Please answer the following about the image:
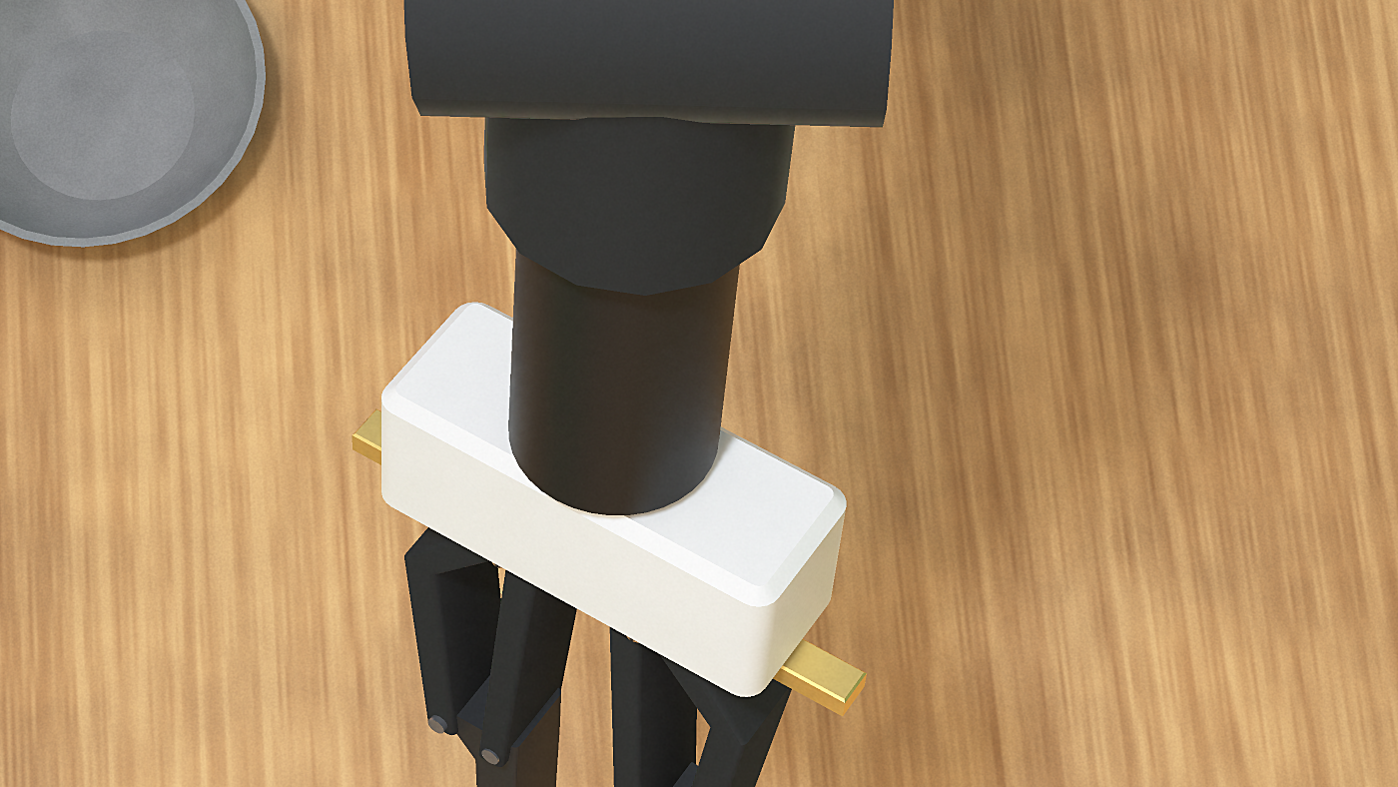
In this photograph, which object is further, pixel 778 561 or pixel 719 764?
pixel 719 764

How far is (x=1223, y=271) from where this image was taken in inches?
46.11

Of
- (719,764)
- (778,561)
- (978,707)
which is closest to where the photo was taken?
(778,561)

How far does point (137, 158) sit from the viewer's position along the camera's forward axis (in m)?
1.182

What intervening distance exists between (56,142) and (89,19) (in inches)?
1.78

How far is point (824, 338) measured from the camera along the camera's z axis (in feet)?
3.820

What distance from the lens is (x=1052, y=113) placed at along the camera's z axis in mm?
1189

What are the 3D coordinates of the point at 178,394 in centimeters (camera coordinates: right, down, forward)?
(-17.2, 0.0, 115.9)

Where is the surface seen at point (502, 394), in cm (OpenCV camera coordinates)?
(-4.1, 0.0, 72.8)

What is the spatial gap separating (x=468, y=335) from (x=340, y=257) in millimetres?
444

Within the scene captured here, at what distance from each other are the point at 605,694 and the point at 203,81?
0.826 feet

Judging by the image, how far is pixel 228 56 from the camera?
3.869ft

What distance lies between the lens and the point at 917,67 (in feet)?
3.921

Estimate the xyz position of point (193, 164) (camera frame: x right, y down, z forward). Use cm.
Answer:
(-16.9, -7.7, 117.6)

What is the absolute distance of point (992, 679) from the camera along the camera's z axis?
1128 mm

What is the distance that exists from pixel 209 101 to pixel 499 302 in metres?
0.121

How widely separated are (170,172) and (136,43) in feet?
0.162

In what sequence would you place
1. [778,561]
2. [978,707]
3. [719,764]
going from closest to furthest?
[778,561] → [719,764] → [978,707]

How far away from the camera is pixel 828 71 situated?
0.586m

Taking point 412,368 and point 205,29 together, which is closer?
point 412,368

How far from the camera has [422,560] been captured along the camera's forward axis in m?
0.771

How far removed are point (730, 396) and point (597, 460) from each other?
466mm
